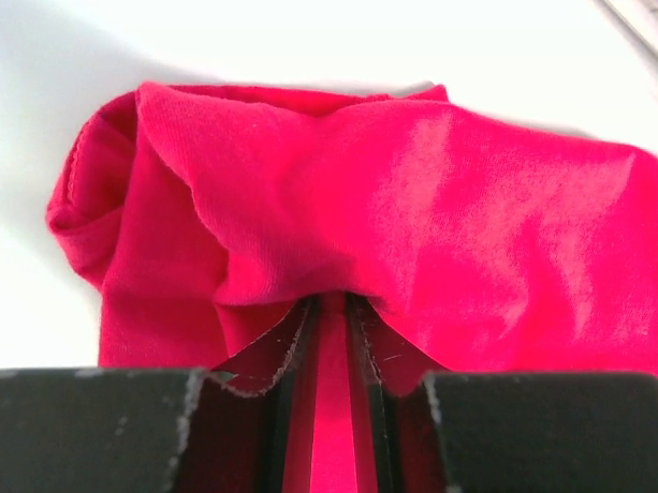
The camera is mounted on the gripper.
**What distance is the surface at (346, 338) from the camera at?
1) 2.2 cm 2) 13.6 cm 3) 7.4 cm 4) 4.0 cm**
2

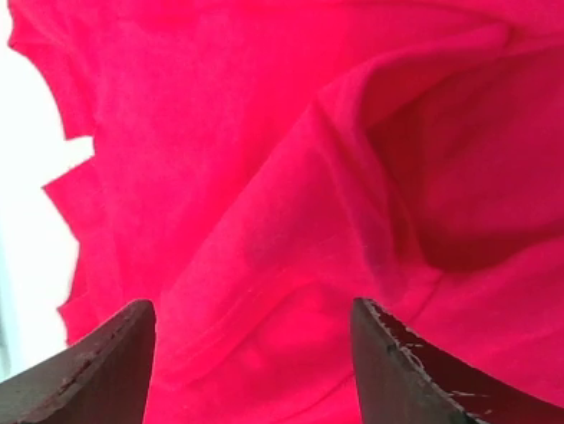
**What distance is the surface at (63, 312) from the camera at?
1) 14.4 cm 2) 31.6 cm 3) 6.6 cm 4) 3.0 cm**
2

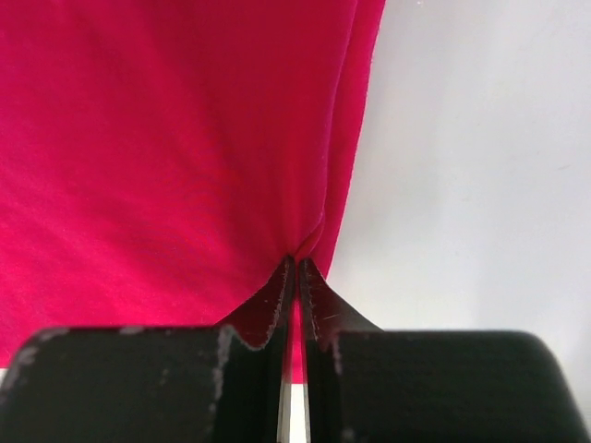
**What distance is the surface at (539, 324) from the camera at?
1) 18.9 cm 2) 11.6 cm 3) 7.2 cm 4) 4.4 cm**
1

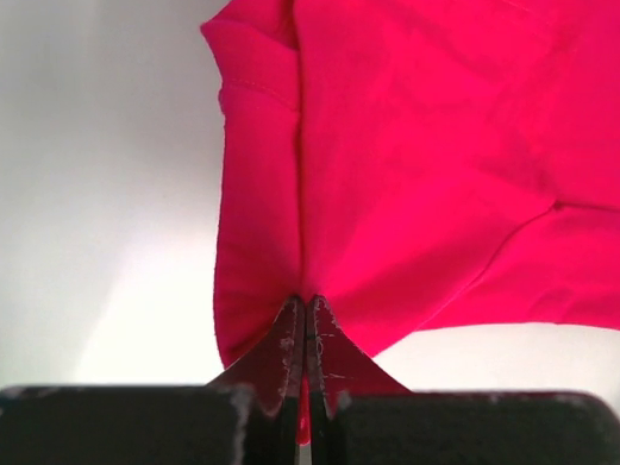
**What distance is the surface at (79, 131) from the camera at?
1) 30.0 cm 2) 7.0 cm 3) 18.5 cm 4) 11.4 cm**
3

